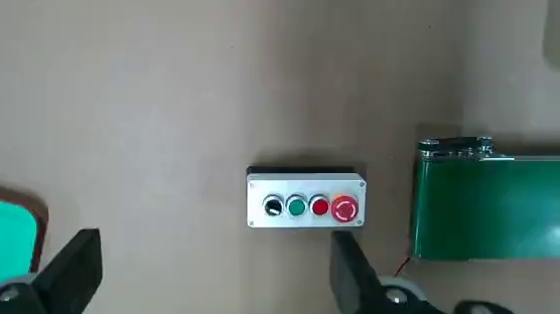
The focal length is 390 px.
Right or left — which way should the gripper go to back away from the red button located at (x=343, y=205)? left
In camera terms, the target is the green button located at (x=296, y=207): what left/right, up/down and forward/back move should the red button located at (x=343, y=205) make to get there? left: 0.065 m, down: 0.004 m, forward: 0.006 m
